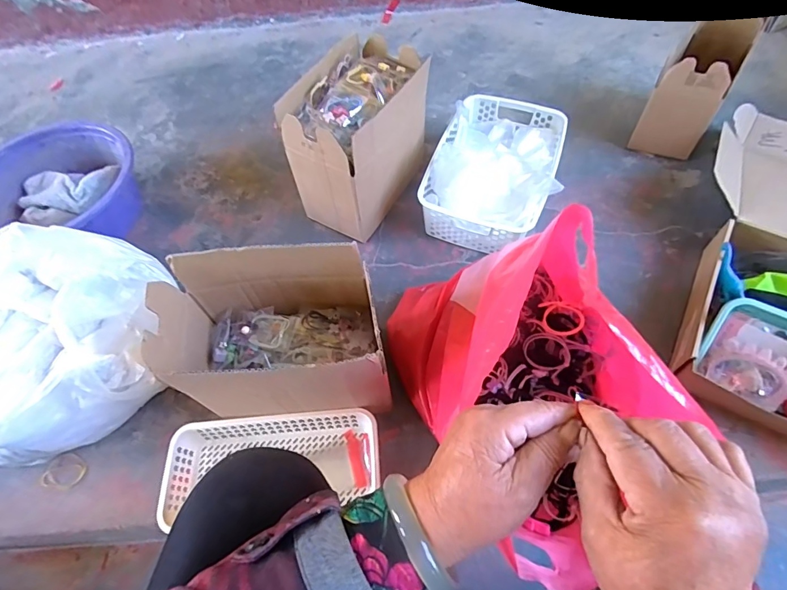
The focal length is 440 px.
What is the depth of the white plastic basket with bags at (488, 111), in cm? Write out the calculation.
Endpoints: (516, 99), (462, 248)
Physical size ≈ 27.8 cm
Size in pixels = √((516 - 462)² + (248 - 99)²) = 158 px
Distance = focal length · physical size / size in pixels = 440 · 27.8 / 158 = 77.4 cm
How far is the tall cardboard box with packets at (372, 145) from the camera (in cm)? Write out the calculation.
Endpoints: (354, 34), (354, 240)
Physical size ≈ 34.7 cm
Size in pixels = 240 - 34 = 206 px
Distance = focal length · physical size / size in pixels = 440 · 34.7 / 206 = 74.1 cm
